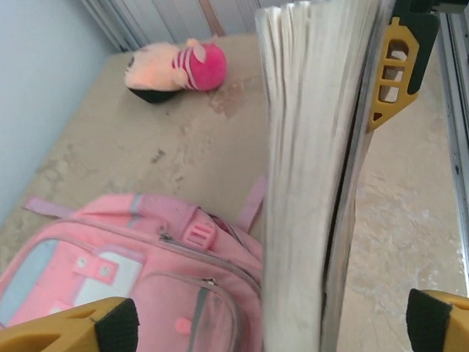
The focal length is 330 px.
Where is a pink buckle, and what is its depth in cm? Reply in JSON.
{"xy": [199, 235], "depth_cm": 39.5}
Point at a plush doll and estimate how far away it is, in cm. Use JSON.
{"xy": [160, 70], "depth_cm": 55.9}
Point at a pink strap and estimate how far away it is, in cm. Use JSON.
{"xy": [256, 197], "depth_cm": 44.6}
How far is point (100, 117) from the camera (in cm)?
66.0
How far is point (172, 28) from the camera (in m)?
0.777
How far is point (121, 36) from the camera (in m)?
0.812
